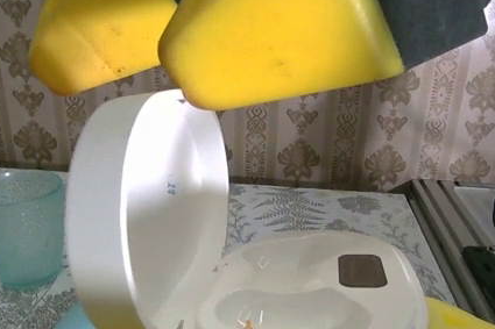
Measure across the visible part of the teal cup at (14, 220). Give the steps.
Real span ≈ 11.3 cm
Edges: (14, 171), (14, 288)
Span in the image = 288 − 171 = 117 px
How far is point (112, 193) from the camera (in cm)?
5.7
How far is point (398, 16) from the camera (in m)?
0.08
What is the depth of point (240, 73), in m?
0.08
